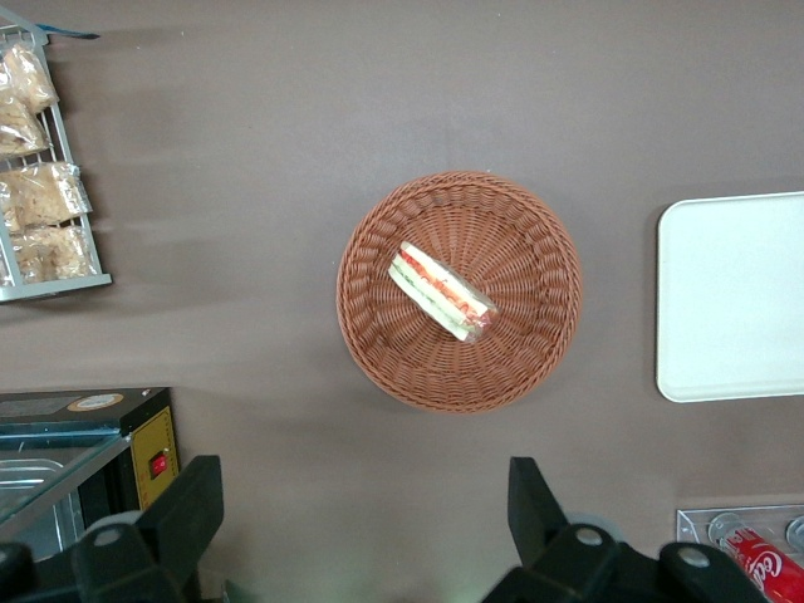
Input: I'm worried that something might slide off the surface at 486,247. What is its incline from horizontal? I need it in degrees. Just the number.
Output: 1
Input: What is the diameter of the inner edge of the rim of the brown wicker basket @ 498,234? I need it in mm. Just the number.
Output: 275
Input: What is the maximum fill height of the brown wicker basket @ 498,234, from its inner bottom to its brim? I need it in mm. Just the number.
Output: 45
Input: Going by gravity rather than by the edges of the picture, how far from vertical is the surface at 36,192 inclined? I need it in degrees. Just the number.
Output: 73
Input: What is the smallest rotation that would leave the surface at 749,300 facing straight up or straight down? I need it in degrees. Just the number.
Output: 0
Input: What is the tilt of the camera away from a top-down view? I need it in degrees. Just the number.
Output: 8
